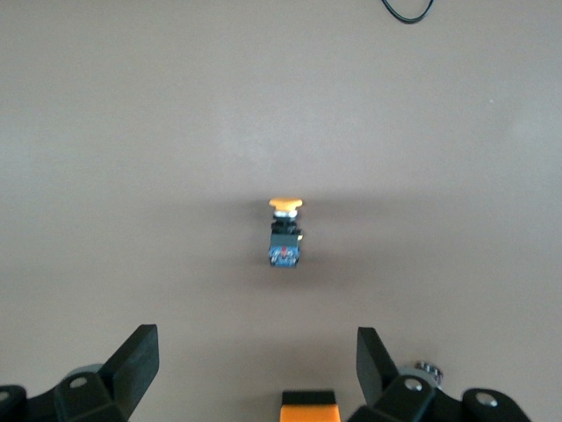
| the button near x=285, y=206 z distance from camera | 39.0 centimetres |
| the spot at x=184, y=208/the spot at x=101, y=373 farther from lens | the spot at x=184, y=208 |
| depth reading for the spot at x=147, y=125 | 41.5 centimetres |
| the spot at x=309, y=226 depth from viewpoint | 42.4 centimetres |
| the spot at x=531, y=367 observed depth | 43.7 centimetres |
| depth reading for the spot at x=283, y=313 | 44.1 centimetres |
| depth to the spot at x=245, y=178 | 42.0 centimetres |
